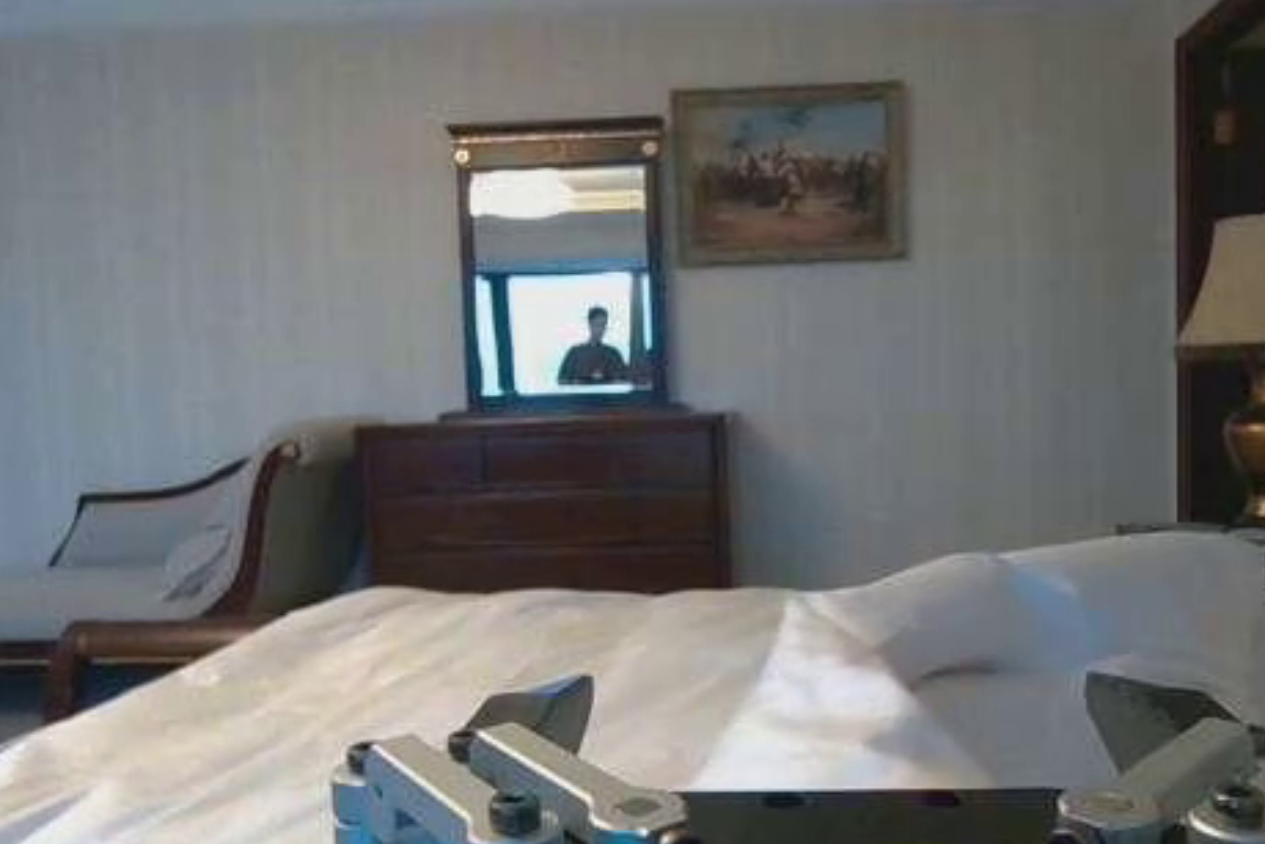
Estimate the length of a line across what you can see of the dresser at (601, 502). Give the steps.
Real size ~ 111.7 cm
Edge pixels: (368, 507), (728, 500)
Apparent size = sqrt((728 - 368)**2 + (507 - 500)**2) = 360 px
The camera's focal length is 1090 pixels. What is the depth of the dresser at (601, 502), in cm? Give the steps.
Depth = focal length * real size / apparent size = 1090 * 111.7 / 360 = 338.2 cm
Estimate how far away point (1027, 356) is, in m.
3.773
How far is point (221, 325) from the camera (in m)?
3.800
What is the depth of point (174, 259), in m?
3.787
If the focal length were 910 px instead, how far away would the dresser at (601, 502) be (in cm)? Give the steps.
Depth = focal length * real size / apparent size = 910 * 111.7 / 360 = 282.4 cm
